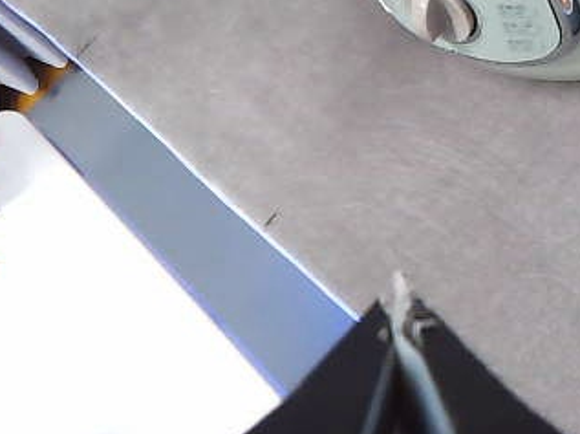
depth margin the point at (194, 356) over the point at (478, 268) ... 6.5 centimeters.
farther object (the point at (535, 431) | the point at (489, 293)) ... The point at (489, 293).
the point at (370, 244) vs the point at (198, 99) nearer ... The point at (370, 244).
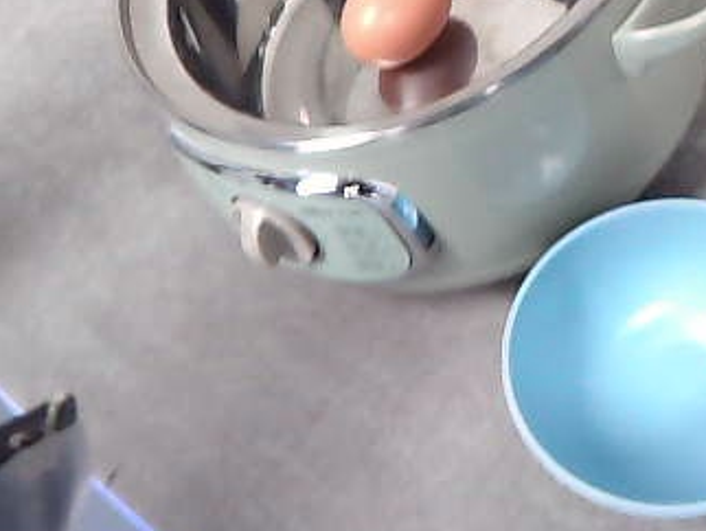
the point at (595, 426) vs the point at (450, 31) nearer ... The point at (595, 426).
